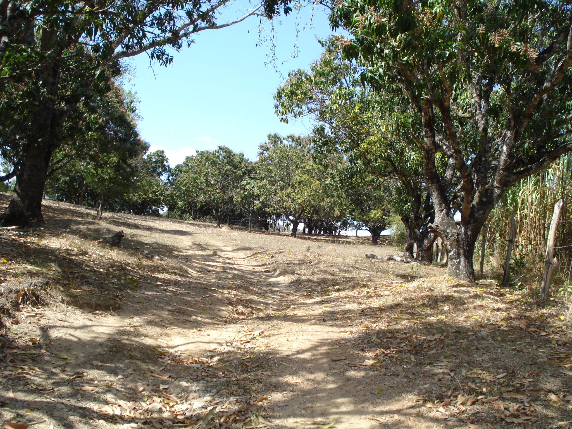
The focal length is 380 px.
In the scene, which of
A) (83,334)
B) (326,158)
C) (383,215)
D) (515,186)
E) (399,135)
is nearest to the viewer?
(83,334)

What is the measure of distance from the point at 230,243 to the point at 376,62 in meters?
12.5

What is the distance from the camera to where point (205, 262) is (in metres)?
12.5

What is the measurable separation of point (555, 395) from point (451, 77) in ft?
19.7

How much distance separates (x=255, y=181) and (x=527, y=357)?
95.2 feet

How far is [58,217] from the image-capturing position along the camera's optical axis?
15125 millimetres

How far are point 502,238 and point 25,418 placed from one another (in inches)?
383

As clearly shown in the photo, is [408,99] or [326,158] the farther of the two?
[326,158]

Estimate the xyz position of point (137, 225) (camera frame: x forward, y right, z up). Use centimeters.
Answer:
(2092, -811, -59)

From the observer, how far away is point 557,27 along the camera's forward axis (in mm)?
8430

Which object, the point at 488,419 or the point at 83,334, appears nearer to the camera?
the point at 488,419

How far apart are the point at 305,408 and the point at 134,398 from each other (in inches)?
65.2

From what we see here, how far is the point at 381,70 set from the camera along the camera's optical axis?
785cm

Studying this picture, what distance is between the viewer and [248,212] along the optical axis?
3719 cm

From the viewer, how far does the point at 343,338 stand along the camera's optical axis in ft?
18.0

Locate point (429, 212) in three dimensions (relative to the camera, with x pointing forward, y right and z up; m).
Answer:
(15.65, 5.86, 0.07)

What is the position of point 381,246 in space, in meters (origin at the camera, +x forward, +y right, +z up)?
(30.14, 7.50, -2.55)

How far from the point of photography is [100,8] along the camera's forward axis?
753 centimetres

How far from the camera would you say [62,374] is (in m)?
3.69

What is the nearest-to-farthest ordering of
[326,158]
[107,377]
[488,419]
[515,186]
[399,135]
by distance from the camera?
[488,419] < [107,377] < [515,186] < [399,135] < [326,158]

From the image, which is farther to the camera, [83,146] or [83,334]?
[83,146]

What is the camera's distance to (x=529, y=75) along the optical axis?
27.1 feet

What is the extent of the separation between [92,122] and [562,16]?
13549mm
